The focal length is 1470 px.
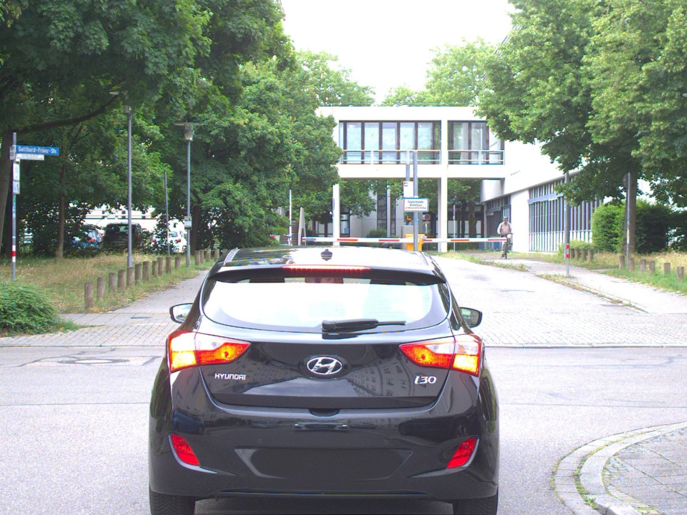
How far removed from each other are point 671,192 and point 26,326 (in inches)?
1373

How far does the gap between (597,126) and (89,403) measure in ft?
120

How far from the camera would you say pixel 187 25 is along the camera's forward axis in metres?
27.9

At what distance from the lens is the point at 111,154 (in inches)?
1852

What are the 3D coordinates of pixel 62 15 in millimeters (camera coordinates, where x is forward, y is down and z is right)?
(25972, -4245, -4960)

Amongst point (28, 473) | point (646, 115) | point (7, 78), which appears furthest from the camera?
point (646, 115)

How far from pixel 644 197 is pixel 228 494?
43.5 meters

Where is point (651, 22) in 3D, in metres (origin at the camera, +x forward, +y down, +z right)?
(46.53, -7.40, 9.74)

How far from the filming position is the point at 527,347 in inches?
831

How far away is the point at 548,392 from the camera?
14.4 m

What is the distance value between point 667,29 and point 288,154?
19.2 m

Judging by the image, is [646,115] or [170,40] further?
[646,115]

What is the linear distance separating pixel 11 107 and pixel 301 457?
1066 inches

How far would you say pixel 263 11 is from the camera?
109ft

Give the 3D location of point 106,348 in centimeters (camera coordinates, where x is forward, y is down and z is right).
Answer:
(2060, 126, -332)

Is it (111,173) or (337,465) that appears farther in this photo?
(111,173)

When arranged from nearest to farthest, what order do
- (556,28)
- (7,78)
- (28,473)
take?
1. (28,473)
2. (7,78)
3. (556,28)

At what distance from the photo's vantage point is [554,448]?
35.9 ft

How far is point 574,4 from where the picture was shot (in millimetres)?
46327

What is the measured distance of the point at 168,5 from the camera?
27894 mm

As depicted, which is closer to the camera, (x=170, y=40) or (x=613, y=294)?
(x=170, y=40)

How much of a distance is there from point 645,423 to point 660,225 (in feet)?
136

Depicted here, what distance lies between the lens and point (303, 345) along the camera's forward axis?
7.05 m
